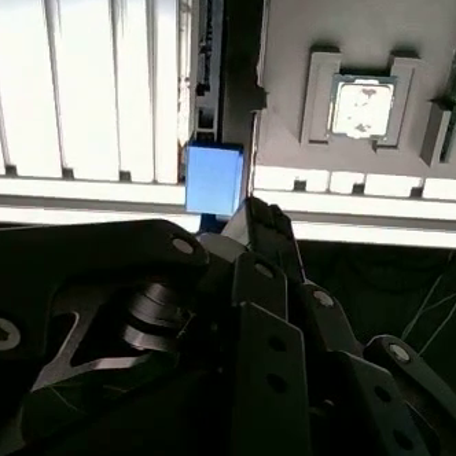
gripper opening for the square processor chip (cm): 3
the grey holder block at x=324, y=65 ↔ the square processor chip at x=361, y=99 distance (cm): 3
